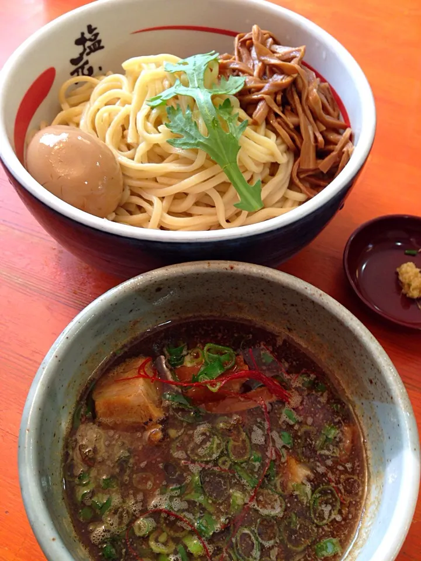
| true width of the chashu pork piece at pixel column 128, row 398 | 2.7 cm |
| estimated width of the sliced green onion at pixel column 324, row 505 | 1.0 cm |
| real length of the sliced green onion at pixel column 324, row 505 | 1.5 cm |
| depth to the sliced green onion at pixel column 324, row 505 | 27.3 cm |
